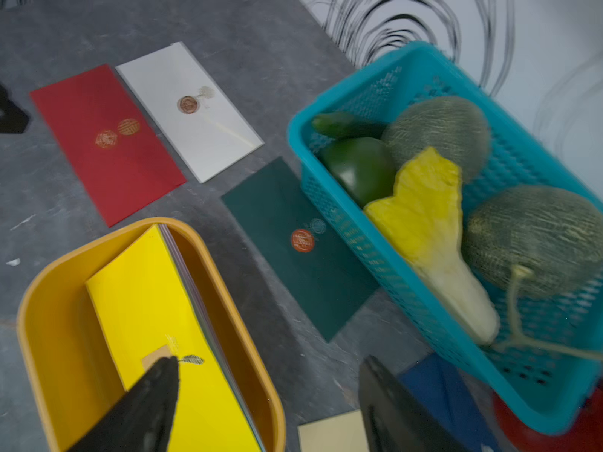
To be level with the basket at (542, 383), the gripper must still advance 0.089 m.
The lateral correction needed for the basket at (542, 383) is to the right.
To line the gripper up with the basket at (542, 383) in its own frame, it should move 0.256 m right and 0.142 m down.
